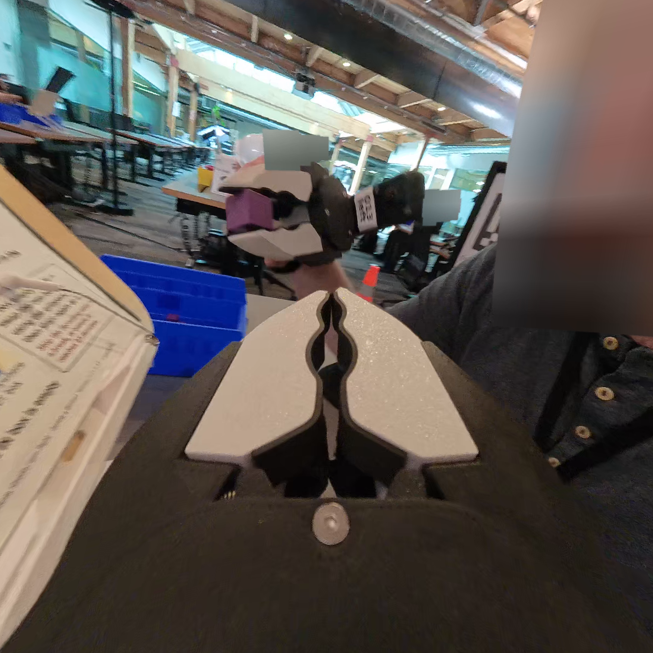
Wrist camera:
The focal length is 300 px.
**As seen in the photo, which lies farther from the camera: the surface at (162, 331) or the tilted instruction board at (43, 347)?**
the surface at (162, 331)

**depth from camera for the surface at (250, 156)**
approx. 154.4 cm

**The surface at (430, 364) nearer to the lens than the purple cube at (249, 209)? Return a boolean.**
true

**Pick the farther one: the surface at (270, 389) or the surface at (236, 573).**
the surface at (270, 389)

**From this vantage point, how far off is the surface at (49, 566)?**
approx. 12.0 cm

